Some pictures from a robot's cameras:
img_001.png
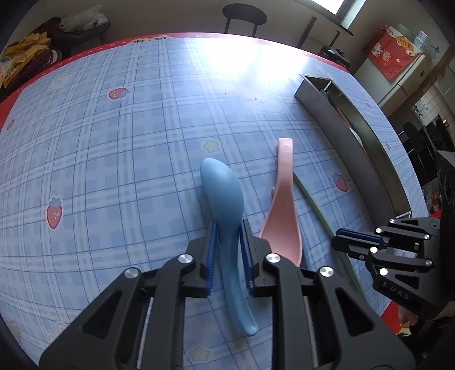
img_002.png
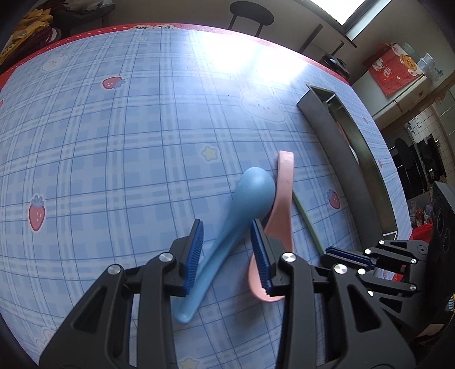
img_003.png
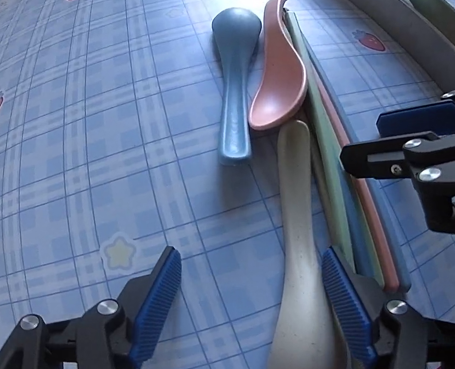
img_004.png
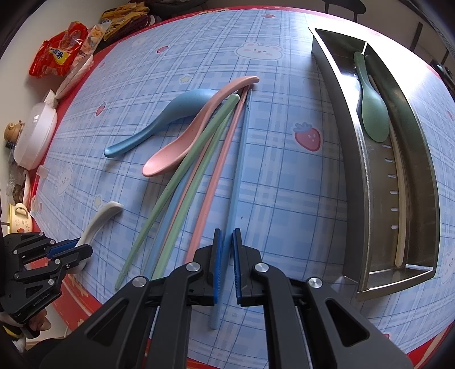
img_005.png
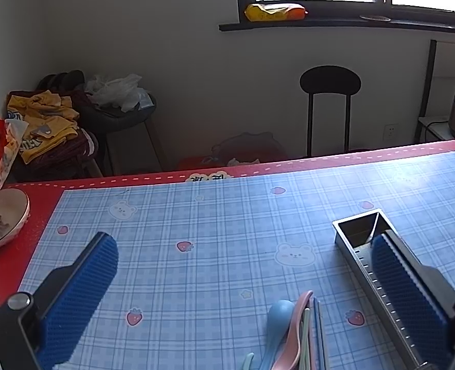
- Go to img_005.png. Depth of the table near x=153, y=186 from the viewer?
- 70.5 centimeters
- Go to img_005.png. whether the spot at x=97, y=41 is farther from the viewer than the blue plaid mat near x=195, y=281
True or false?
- true
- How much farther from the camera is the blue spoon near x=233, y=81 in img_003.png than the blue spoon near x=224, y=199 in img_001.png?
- 4.0 centimeters
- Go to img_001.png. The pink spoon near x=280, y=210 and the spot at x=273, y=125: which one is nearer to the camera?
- the pink spoon near x=280, y=210
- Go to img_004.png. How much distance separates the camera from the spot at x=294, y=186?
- 13.2 centimeters
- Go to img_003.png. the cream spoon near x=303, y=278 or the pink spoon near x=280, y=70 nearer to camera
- the cream spoon
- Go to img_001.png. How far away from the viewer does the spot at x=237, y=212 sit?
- 12.5 centimeters
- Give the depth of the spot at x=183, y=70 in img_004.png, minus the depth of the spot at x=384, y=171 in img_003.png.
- 9.4 centimeters
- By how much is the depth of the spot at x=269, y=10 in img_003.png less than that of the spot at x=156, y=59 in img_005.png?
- 106.6 centimeters
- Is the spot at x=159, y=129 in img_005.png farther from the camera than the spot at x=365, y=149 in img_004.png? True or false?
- true
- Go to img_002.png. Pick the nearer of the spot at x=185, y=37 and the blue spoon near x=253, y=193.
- the blue spoon near x=253, y=193
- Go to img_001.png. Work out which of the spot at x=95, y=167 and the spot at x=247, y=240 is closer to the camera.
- the spot at x=247, y=240
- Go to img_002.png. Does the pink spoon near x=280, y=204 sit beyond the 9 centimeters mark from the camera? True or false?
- true
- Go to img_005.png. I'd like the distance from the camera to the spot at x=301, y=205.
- 61.5 centimeters
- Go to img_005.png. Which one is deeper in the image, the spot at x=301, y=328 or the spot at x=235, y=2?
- the spot at x=235, y=2
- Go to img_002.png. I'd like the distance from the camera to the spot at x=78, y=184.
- 10.5 centimeters
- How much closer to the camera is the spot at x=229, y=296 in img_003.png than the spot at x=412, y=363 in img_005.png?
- 18.5 centimeters
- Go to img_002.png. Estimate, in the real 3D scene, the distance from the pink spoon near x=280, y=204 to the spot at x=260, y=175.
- 3.1 centimeters
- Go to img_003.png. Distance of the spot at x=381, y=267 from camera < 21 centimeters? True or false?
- true
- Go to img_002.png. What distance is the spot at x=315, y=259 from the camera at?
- 15.7 centimeters
